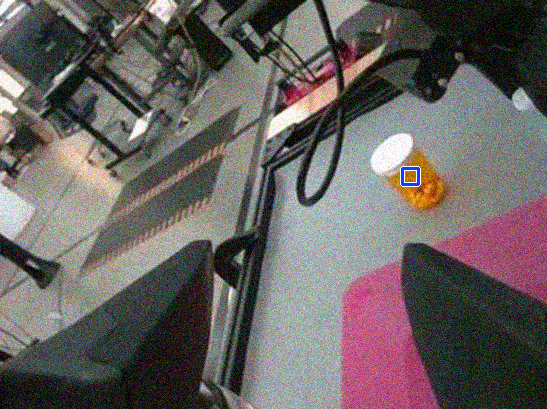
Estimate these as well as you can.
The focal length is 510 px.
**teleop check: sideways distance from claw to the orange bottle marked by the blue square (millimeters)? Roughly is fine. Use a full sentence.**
The side-to-side move that centers the gripper on the orange bottle marked by the blue square is 121 mm right.

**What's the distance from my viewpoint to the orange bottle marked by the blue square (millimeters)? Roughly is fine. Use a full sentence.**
From the viewpoint of this photo, the orange bottle marked by the blue square is 463 mm away.

